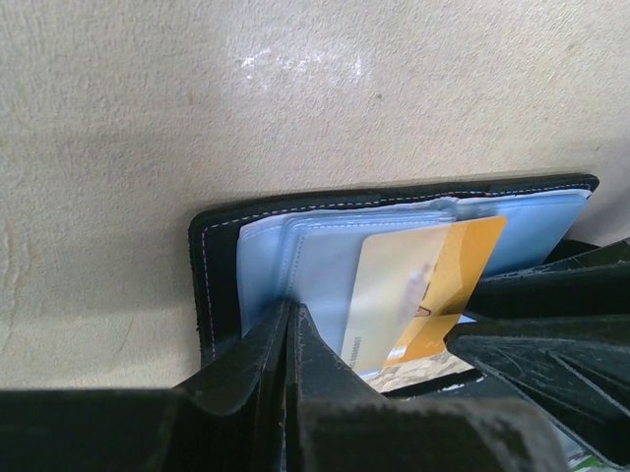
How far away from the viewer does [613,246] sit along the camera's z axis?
0.560 ft

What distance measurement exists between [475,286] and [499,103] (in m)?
0.08

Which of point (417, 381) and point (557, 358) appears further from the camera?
point (417, 381)

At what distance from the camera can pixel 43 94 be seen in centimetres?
8.3

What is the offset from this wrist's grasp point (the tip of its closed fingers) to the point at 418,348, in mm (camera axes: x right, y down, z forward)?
(57, 26, 46)

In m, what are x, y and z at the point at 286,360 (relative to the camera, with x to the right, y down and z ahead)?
(-0.006, 0.028, 0.096)

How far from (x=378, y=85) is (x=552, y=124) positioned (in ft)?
0.24

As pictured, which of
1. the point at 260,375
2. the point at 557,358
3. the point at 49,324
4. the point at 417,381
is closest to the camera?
the point at 260,375

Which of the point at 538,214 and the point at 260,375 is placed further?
the point at 538,214

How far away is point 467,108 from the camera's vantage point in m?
0.12

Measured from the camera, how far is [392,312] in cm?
16.7

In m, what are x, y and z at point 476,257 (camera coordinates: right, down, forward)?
(0.062, 0.008, 0.163)

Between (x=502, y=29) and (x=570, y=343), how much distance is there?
0.344 feet

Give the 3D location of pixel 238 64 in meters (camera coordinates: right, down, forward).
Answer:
(-0.017, -0.037, 0.092)

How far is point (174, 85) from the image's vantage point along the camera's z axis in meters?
0.09

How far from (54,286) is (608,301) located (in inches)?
7.56

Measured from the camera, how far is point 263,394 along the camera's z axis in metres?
0.07

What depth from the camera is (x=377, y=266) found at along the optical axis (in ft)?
0.48

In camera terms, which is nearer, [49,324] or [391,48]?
[391,48]

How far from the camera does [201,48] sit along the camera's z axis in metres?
0.09

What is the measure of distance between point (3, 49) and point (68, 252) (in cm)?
5.1

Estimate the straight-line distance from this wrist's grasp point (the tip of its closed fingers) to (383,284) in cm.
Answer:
3.5

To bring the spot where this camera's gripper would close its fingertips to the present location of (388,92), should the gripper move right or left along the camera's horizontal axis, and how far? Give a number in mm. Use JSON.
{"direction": "right", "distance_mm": 28}

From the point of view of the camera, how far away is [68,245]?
0.353 ft

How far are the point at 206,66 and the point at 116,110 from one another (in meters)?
0.02

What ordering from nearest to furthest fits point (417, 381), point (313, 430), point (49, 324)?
point (313, 430) < point (49, 324) < point (417, 381)

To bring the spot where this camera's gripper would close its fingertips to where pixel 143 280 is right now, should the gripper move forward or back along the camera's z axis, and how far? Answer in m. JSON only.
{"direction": "back", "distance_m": 0.023}
